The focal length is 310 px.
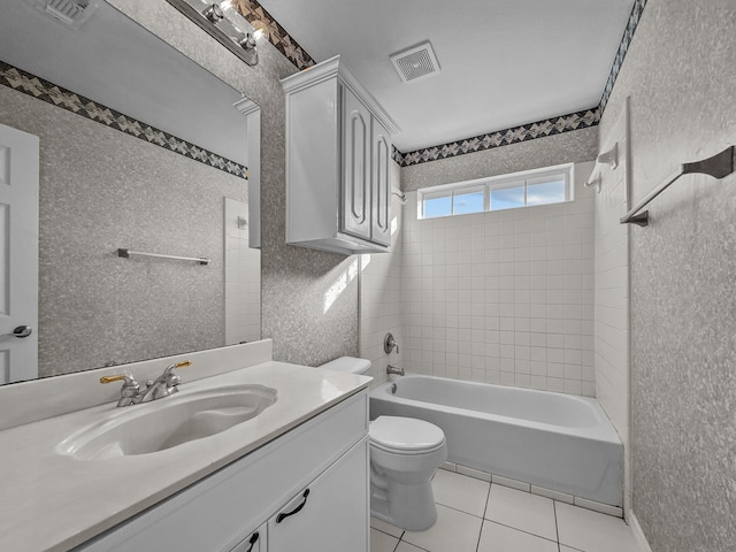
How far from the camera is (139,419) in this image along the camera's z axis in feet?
2.82

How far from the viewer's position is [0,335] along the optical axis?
0.74 meters

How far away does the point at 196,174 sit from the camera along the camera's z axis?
119 cm

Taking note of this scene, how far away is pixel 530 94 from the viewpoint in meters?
2.20

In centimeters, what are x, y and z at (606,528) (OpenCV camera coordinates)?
(118, 125, 155)

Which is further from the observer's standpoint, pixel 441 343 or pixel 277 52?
pixel 441 343

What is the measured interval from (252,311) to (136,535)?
966mm

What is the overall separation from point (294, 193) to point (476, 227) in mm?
1773

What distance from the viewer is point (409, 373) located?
116 inches

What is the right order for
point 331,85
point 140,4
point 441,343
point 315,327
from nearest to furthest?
point 140,4 → point 331,85 → point 315,327 → point 441,343

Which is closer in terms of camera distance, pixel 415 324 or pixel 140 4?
pixel 140 4

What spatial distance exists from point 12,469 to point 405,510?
60.9 inches

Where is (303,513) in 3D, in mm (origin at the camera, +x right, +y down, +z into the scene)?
(-174, 636, 842)

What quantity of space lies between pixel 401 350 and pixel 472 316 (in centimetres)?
72

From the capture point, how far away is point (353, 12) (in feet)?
5.03

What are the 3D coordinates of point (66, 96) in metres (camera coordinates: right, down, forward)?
(-0.84, -0.50, 0.87)

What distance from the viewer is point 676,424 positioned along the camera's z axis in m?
1.08

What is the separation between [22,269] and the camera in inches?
30.7

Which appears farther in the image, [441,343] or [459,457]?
[441,343]

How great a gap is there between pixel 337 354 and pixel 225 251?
41.2 inches

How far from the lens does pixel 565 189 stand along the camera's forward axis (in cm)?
259

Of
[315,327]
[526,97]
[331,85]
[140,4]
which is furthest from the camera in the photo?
[526,97]

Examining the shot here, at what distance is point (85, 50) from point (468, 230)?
256 cm
